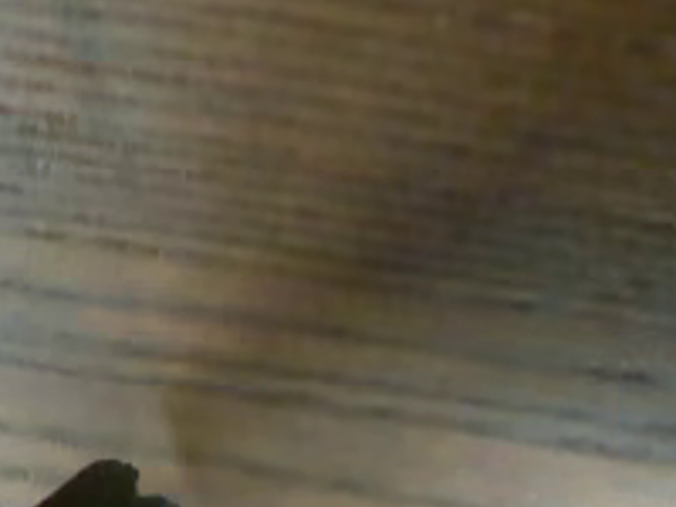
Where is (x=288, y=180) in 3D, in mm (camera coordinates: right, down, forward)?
(-4, -6, 85)

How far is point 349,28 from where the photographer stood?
0.077m

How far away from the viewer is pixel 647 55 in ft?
0.245

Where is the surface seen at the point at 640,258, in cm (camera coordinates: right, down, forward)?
(2.4, 0.0, 8.5)

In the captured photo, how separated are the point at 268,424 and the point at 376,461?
10 mm

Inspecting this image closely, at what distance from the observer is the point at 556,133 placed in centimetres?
7.9

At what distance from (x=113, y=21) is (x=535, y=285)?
3.8 cm

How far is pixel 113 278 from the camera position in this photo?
93 millimetres

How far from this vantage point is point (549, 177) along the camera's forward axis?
0.082 meters

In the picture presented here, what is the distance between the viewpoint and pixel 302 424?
3.93 inches

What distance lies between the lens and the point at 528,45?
2.97 inches

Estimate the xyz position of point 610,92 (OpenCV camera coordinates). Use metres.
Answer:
(0.020, -0.012, 0.077)

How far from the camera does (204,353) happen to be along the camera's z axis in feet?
0.316

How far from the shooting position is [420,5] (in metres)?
0.075

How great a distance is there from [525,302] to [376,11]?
0.091 ft

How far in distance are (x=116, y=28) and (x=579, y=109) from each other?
34 mm

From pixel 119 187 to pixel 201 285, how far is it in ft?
0.035
